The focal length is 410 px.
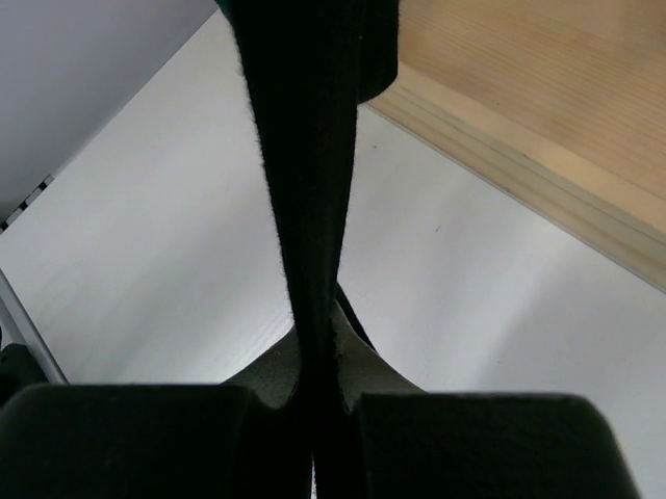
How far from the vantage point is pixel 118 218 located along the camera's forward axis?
1.223 ft

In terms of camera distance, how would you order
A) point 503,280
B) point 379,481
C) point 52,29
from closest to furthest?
point 379,481, point 503,280, point 52,29

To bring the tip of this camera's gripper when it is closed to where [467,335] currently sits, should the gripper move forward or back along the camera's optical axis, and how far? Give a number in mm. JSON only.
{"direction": "forward", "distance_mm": 102}

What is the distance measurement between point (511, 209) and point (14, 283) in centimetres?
44.0

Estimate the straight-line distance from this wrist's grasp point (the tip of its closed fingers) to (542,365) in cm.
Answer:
15.7

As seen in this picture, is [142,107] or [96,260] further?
[142,107]

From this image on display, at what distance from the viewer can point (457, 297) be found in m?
0.26

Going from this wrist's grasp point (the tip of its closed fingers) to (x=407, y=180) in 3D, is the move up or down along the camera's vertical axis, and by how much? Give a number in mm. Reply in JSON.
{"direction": "up", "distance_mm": 74}

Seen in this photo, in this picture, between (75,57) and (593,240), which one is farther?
(75,57)

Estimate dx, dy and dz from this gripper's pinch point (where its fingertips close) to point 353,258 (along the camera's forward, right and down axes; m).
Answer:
(0.143, 0.018, -0.016)

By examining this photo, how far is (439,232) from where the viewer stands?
0.920 ft

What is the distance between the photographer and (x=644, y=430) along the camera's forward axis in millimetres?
210

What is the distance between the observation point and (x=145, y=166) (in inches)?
15.25

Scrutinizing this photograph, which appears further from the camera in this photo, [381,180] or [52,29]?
[52,29]

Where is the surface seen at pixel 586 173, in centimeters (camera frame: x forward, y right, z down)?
(21.6, 13.5, -4.3)

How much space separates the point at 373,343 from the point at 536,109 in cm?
20.1

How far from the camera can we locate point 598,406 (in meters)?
0.22

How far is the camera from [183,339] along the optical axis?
0.31 metres

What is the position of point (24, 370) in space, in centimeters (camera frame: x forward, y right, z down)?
(32.6, -25.0, 9.5)

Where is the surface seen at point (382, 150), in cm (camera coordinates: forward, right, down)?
(31.7, 3.9, -8.0)

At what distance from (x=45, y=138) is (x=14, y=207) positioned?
9.1cm

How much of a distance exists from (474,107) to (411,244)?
96 millimetres

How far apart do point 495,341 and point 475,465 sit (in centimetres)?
23.6

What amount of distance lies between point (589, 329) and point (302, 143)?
0.755 feet

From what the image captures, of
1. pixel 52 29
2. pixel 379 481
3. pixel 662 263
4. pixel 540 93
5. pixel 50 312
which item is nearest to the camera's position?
pixel 379 481

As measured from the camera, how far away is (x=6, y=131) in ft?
1.43

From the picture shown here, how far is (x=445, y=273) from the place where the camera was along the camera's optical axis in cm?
26.9
